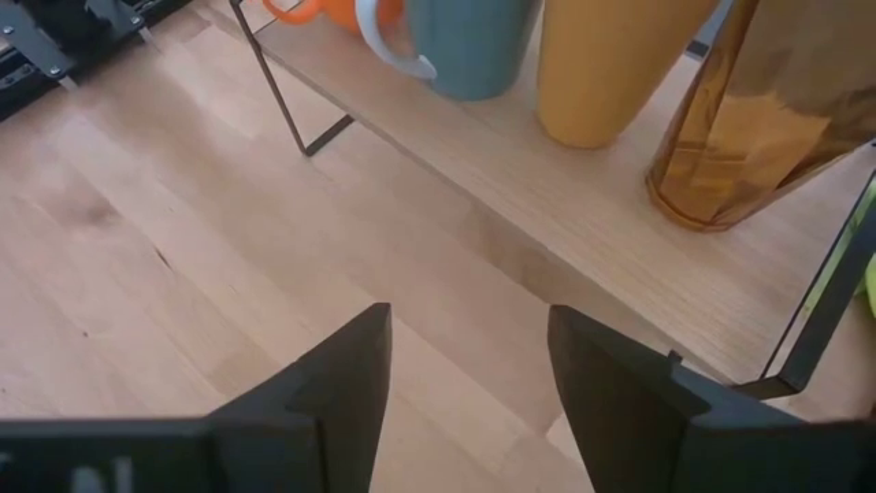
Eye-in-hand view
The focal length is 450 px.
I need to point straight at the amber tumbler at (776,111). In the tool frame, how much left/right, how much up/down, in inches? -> right 5.0; up 1.7
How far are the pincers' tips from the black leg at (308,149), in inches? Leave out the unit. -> 16.0
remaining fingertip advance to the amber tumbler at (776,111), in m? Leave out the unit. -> 0.091
